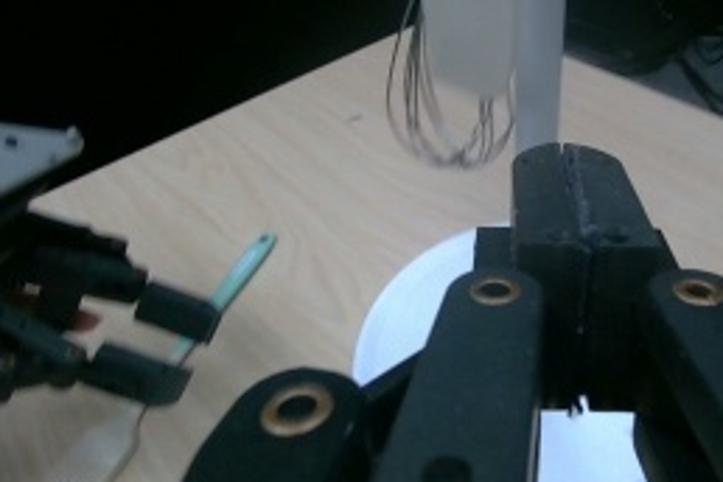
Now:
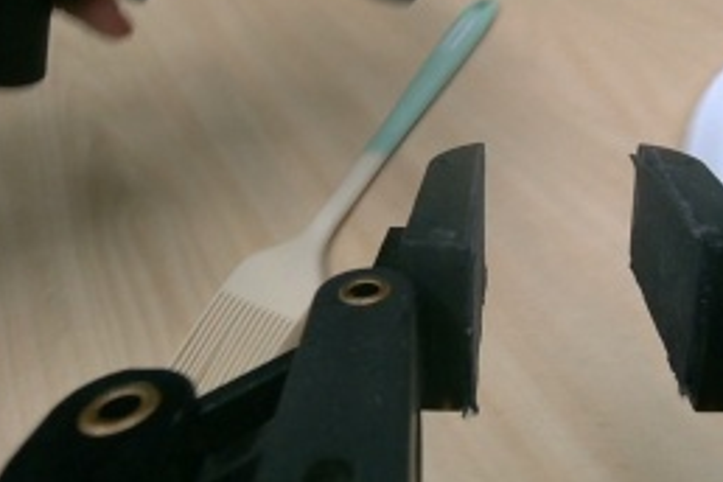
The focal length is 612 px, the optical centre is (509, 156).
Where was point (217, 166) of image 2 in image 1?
hidden
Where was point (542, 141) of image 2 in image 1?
[285, 331]
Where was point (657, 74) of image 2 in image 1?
[366, 277]
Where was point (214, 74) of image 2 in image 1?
hidden
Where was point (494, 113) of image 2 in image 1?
[260, 315]
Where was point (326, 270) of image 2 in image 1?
[138, 432]
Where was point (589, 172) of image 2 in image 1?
[310, 349]
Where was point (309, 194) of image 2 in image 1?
hidden
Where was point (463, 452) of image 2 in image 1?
out of view
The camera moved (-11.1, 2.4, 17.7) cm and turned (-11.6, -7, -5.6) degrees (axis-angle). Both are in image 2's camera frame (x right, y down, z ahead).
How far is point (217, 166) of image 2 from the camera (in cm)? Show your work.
Same point in image 1: hidden, so can't triangulate
Depth by eye ≈ 23.8 cm
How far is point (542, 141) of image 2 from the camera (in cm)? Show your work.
Same point in image 1: (285, 331)
Lens distortion: small
Corrected for the turn = (285, 331) rotated by (11.6, 7, 5.6) degrees = (363, 181)
Shift in x = 363 − 542 = -179 px
Pixels from centre = 363 − 509 = -146 px
Depth = (focal length × move right − pixels from centre × move ahead) ÷ shift = (612 × (-11.1) − (-146) × 17.7) ÷ (-179) = (-6793.2 − (-2584.2)) ÷ (-179) = -4209 ÷ (-179) = 23.5 cm
